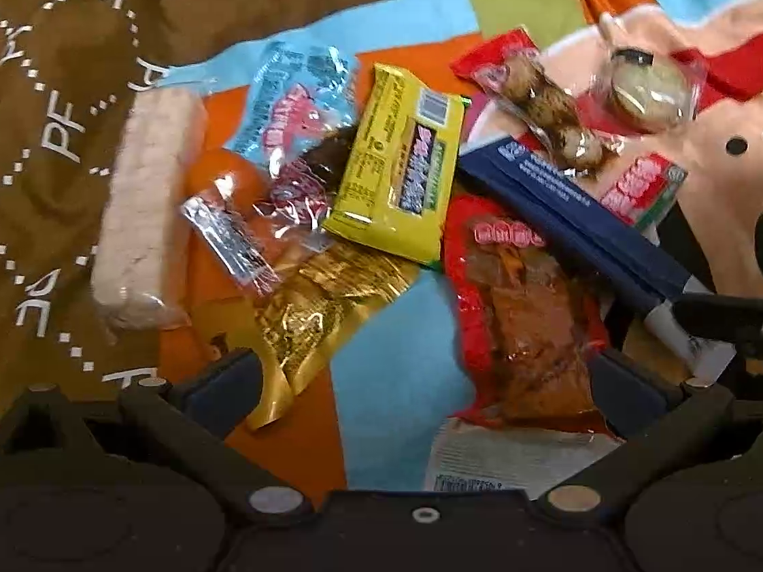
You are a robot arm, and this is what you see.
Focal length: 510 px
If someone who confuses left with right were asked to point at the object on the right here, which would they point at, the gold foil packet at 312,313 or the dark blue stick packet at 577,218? The gold foil packet
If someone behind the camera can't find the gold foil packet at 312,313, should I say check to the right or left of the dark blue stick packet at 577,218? Left
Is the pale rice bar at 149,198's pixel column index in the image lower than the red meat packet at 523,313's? Yes
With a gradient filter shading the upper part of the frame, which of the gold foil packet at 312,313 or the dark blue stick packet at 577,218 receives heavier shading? The dark blue stick packet
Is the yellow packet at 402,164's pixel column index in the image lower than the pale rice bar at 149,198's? No
